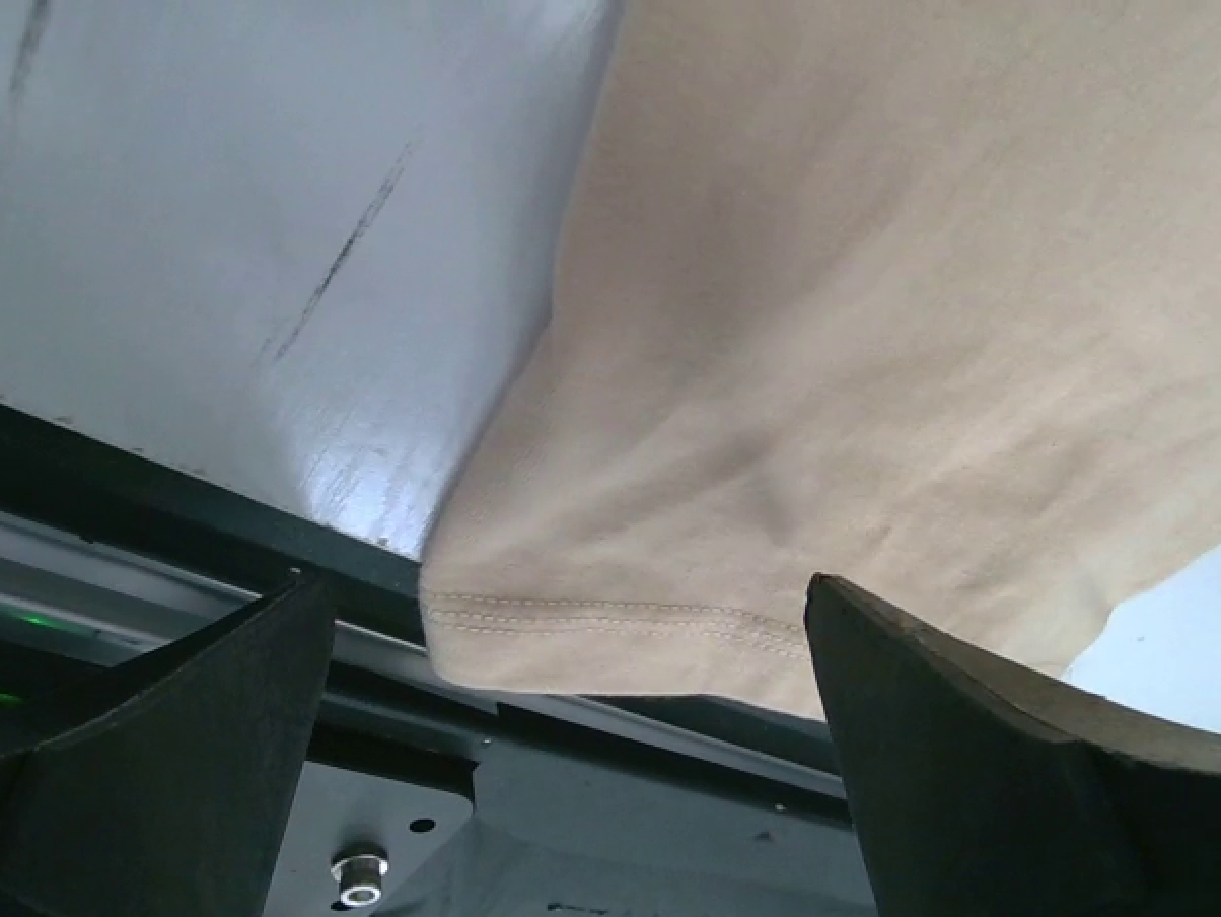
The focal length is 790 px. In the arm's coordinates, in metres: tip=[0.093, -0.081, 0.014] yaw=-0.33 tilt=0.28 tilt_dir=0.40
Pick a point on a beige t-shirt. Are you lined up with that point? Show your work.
Beige t-shirt: at (885, 333)
Going straight down, the gripper lands at: (550, 568)
Gap right in the image ≈ 0.058 m
Gap up in the image ≈ 0.046 m
Image right, in the arm's axes = (cos(yaw), sin(yaw)) = (cos(-0.33), sin(-0.33)) = (0.946, -0.324)
Image up, in the arm's axes = (-sin(yaw), cos(yaw)) = (0.324, 0.946)
Move = gap right * image right + gap up * image up = 0.058 * (0.946, -0.324) + 0.046 * (0.324, 0.946) = (0.070, 0.025) m
Target = tip + move = (0.093, -0.081) + (0.070, 0.025) = (0.163, -0.056) m
Distance to move = sqrt(0.070^2 + 0.025^2) = 0.074 m
Lined up (within 0.02 m)? 0.074 >= 0.02, so no
